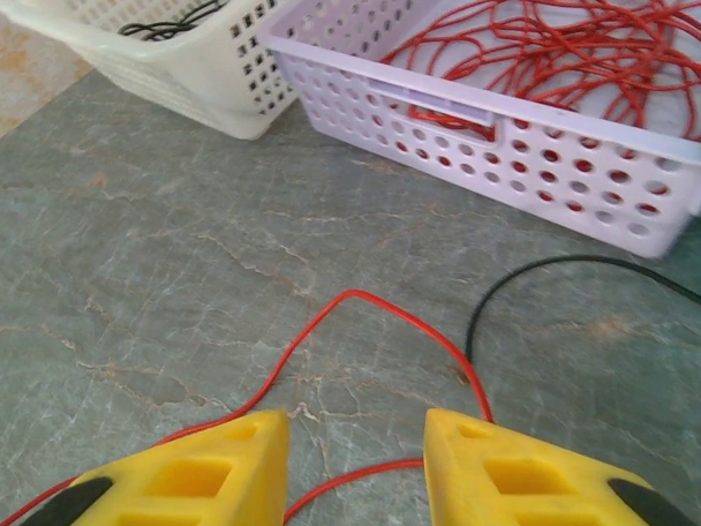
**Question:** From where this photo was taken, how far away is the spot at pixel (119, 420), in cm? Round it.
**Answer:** 24 cm

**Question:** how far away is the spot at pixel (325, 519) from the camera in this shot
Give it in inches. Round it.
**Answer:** 8 in

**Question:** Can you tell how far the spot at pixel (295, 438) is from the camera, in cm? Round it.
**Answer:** 22 cm

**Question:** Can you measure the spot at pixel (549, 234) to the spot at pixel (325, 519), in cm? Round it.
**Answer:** 18 cm

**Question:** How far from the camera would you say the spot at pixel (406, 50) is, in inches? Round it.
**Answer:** 14 in

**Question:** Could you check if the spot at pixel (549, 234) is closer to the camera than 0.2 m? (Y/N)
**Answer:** N

